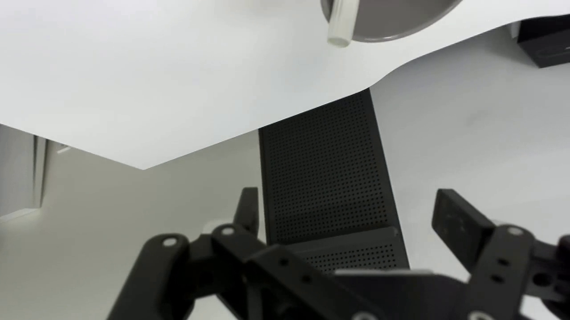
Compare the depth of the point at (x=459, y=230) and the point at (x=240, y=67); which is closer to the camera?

point at (x=459, y=230)

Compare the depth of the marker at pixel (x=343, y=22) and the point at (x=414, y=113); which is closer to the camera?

marker at pixel (x=343, y=22)

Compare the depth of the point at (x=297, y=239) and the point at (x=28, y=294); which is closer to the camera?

point at (x=297, y=239)

